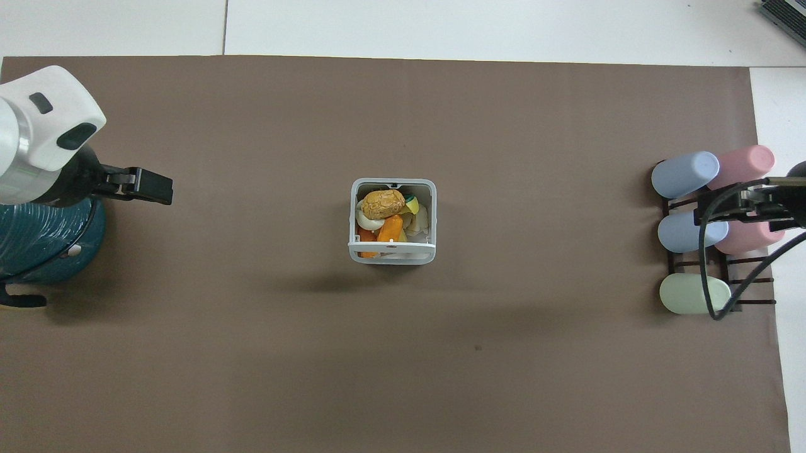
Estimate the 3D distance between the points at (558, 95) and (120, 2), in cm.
98.1
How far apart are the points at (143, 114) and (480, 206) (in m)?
0.736
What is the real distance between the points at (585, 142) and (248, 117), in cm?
70.8
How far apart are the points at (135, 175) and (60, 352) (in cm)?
60.4
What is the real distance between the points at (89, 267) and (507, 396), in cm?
86.4
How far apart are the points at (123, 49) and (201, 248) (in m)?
0.479
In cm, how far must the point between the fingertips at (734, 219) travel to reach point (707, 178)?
28.7
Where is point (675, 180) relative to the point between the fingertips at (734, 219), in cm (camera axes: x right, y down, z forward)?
10.7, -8.0, 28.3
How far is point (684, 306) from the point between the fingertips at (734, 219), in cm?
32.6
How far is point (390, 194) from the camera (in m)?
0.761
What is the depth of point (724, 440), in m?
0.825
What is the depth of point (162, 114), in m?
0.906
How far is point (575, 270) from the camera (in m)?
0.874
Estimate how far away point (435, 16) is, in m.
0.958
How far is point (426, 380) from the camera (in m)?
0.845
